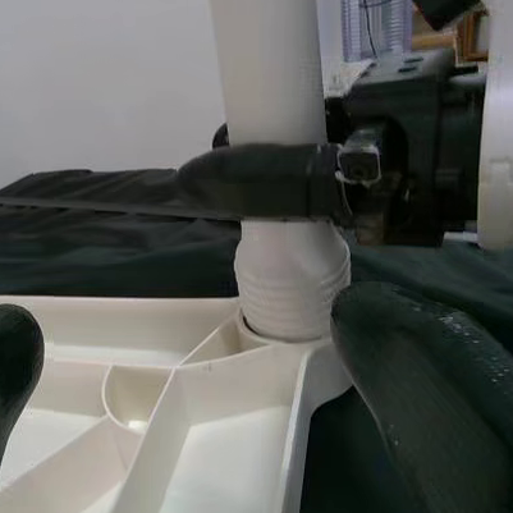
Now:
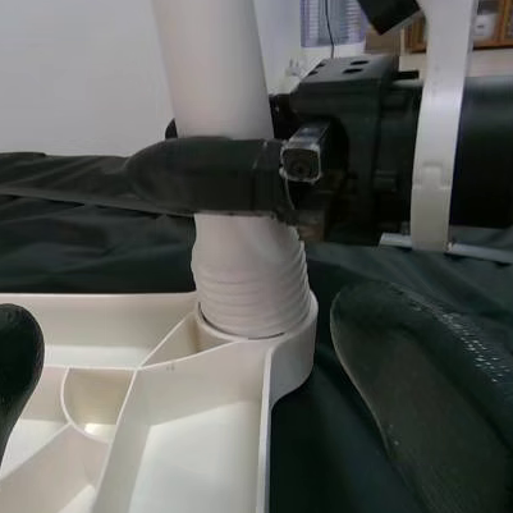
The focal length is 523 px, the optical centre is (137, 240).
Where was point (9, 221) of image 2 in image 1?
[59, 232]
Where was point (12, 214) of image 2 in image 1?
[61, 225]
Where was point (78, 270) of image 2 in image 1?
[122, 273]
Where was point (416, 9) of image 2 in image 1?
moved
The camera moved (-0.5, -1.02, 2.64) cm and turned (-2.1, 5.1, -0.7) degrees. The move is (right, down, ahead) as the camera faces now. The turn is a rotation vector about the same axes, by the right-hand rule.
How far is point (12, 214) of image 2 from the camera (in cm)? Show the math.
Match in image 1: (61, 225)
Lens distortion: small
Corrected for the turn = (61, 225) rotated by (2.1, -5.1, 0.7) degrees = (13, 204)
Shift in y = 204 - 214 = -10 px
Pixels from centre = 204 - 240 = -36 px
Depth = (focal length × move down - pixels from centre × move ahead) / shift = (523 × (-1.02) - (-36) × 2.64) / (-10) = (-533.46 - (-95.04)) / (-10) = -438.42 / (-10) = 43.8 cm
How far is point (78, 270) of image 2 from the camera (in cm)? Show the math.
Match in image 1: (122, 273)
Lens distortion: small
Corrected for the turn = (122, 273) rotated by (2.1, -5.1, 0.7) degrees = (75, 253)
Shift in y = 253 - 270 = -17 px
Pixels from centre = 253 - 240 = 13 px
Depth = (focal length × move down - pixels from centre × move ahead) / shift = (523 × (-1.02) - 13 × 2.64) / (-17) = (-533.46 - 34.32) / (-17) = -567.78 / (-17) = 33.4 cm
